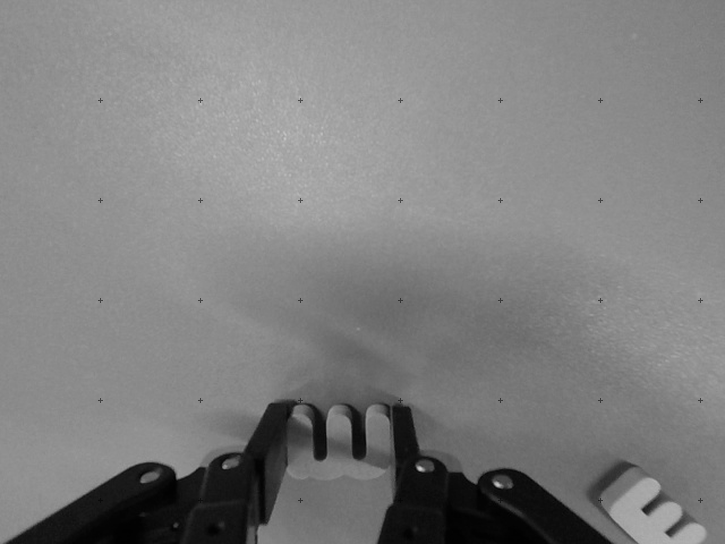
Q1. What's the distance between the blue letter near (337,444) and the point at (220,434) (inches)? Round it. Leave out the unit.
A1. 2

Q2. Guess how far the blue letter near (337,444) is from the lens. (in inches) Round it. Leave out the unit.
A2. 6

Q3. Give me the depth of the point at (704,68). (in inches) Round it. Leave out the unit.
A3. 6

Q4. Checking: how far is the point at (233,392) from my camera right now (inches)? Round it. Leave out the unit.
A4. 6

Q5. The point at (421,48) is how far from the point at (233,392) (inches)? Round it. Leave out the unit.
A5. 5

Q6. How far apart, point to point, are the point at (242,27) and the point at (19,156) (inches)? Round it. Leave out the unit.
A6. 4

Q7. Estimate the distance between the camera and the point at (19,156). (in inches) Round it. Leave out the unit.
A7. 6

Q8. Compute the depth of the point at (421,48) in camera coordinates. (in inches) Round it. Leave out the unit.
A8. 6

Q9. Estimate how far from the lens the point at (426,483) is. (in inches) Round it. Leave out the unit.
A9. 4

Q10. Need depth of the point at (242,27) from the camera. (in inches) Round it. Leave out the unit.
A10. 6

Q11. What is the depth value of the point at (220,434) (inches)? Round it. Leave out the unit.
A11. 6

